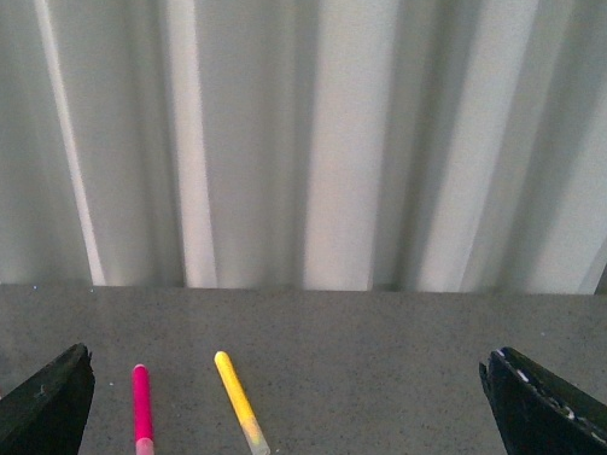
- From the camera's view, to sweep the pink pen near (140, 379) away from the gripper, do you sweep to the left?
[a] yes [b] no
- a
- One statement says the pink pen near (140, 379) is right of the image centre; another says it is left. Which should be rejected, the first or the second?
[a] the second [b] the first
- b
